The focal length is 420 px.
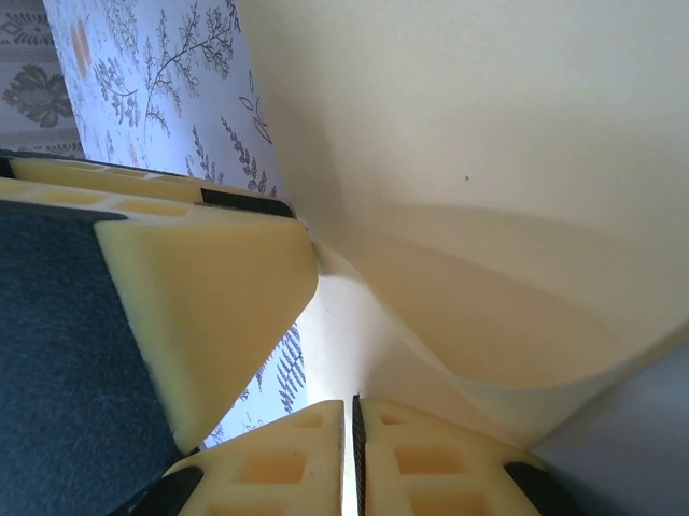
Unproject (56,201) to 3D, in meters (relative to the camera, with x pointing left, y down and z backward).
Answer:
(0.041, -0.008, -0.058)

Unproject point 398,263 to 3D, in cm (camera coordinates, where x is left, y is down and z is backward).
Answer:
(-0.9, 0.1, -7.6)

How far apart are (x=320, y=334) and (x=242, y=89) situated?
0.222 ft

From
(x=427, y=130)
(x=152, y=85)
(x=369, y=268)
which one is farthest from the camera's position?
(x=152, y=85)

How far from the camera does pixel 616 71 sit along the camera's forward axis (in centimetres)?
4.2

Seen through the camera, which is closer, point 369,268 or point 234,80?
point 369,268

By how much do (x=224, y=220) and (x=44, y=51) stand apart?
0.577 metres

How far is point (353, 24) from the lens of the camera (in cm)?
7.0

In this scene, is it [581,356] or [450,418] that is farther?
[450,418]

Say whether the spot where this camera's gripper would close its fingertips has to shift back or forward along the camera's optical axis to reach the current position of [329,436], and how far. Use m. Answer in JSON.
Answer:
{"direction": "back", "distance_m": 0.022}

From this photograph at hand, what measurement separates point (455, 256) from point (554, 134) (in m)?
0.023

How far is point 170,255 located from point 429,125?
0.041 meters

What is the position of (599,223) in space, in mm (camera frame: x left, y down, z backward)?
(-28, -4, -47)

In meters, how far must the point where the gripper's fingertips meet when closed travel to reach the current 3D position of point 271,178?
0.063

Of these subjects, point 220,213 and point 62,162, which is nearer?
point 220,213

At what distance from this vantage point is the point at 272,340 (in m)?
0.074

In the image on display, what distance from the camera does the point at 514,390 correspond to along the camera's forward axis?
0.062 m

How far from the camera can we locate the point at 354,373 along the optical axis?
99 mm

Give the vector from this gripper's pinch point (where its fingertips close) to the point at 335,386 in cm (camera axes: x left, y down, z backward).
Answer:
(0.4, -0.2, -1.7)

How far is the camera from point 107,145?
0.314m

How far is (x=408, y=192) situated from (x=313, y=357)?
0.065m

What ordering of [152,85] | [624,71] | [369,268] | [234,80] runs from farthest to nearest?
[152,85] > [234,80] > [369,268] > [624,71]

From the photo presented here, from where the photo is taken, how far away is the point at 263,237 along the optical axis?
0.232 ft

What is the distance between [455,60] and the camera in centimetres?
5.6

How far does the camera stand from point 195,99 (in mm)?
141

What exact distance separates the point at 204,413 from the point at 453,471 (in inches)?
1.58

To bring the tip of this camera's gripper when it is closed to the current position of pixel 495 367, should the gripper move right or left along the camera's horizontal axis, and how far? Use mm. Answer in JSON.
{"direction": "right", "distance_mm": 21}
